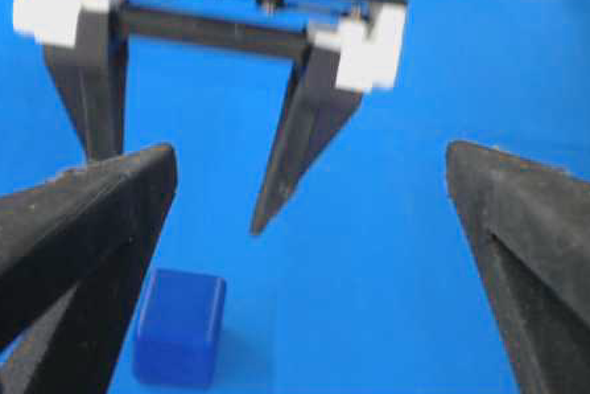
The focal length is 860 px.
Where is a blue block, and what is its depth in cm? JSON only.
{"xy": [178, 327], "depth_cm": 38.5}
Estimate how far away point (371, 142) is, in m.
0.573
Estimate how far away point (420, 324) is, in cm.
46.7
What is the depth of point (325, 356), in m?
0.439
